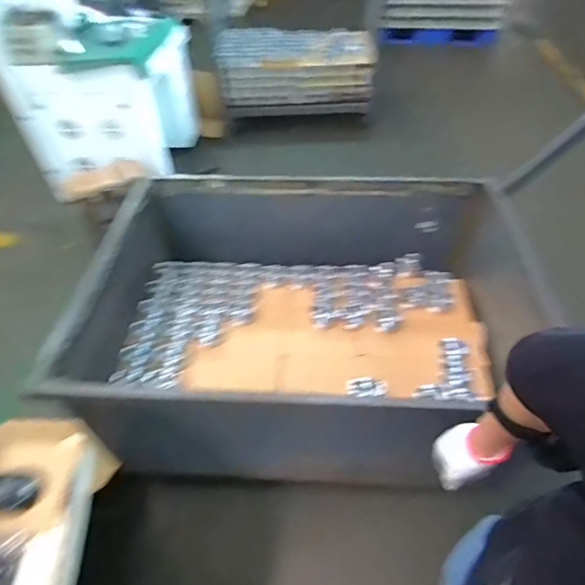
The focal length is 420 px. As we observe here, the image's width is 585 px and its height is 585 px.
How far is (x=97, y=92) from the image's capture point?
193.5cm

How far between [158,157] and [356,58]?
135.8 centimetres

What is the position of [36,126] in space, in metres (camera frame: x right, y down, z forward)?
(-1.245, -0.805, 2.023)

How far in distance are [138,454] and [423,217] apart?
1104 mm

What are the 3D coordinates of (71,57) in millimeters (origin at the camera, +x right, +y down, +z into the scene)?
(-954, -1014, 1797)

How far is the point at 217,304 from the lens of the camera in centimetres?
128.6

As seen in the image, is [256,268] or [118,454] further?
[256,268]

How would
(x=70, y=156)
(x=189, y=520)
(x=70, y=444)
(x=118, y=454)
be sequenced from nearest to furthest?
(x=70, y=444), (x=118, y=454), (x=189, y=520), (x=70, y=156)

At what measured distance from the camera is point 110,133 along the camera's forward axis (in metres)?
2.01

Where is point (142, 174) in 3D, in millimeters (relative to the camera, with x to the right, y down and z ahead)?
(-729, -575, 2023)

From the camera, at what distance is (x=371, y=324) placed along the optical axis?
1.25m

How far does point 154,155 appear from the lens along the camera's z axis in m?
2.19

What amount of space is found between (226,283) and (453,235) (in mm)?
758

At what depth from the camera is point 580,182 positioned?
121.6cm

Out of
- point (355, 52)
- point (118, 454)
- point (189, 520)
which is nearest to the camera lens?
point (118, 454)

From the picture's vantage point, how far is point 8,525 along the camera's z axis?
63.6cm

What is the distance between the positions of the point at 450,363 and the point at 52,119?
2092mm

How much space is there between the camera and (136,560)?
1.28m

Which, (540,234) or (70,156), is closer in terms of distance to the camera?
(540,234)

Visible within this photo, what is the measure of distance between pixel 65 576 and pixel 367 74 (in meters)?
2.80

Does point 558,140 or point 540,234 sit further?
point 540,234

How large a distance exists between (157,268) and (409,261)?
0.85 m

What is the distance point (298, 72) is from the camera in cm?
262.4
